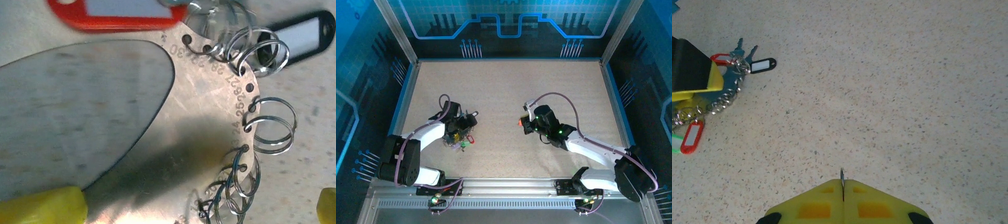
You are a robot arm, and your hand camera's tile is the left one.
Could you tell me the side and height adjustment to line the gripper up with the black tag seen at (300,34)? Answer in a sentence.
The end effector points straight at the black tag seen at (300,34) after shifting 0.050 m to the right and 0.053 m up.
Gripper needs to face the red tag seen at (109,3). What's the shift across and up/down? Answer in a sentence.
In the wrist camera view, aligning the jaws with the red tag seen at (109,3) takes a move of 0.032 m to the left and 0.068 m up.
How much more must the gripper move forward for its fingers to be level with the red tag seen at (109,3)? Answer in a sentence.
Along the gripper's pointing direction, the red tag seen at (109,3) lies ahead of the fingertips by 0.025 m.
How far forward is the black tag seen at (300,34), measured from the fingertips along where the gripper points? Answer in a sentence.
The remaining forward travel before the fingers are even with the black tag seen at (300,34) is 0.056 m.
